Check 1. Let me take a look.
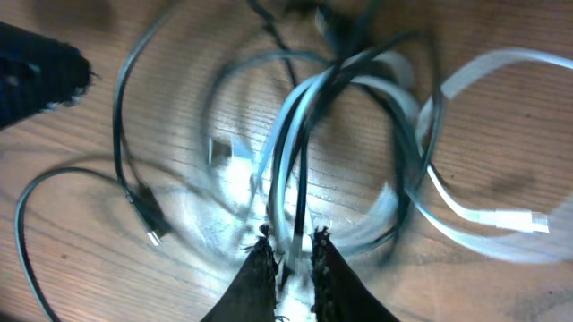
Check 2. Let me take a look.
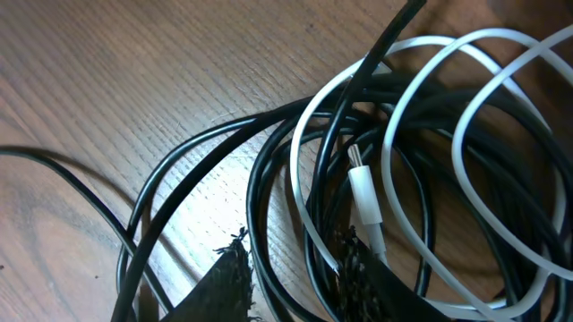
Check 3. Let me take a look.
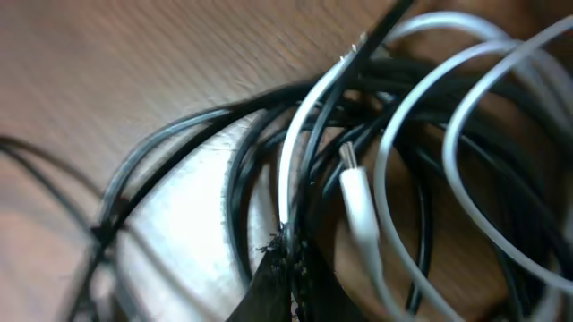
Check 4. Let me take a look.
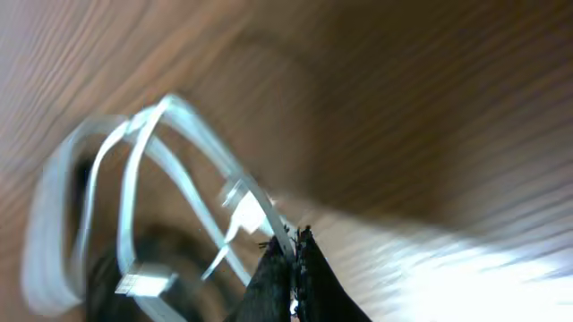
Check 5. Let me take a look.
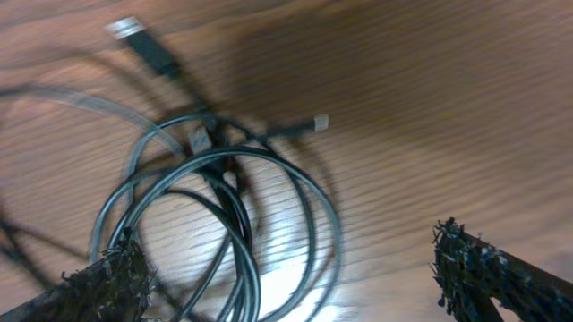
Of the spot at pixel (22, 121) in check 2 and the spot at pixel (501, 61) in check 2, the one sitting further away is the spot at pixel (22, 121) in check 2.
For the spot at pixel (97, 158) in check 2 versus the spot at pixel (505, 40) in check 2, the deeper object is the spot at pixel (97, 158) in check 2.
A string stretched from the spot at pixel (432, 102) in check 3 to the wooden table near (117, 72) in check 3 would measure 5.1 in.
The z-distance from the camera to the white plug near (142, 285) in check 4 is 7.7 in.
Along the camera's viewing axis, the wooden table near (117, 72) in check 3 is 5.0 in out.
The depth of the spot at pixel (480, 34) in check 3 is 3.8 in.
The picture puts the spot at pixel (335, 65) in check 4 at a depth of 4.6 in.
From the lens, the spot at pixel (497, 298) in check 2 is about 4.7 in away.
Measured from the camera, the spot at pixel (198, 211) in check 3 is 5.1 in away.
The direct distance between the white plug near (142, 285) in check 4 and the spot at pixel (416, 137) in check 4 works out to 7.6 in.
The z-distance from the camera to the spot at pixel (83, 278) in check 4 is 9.0 in.
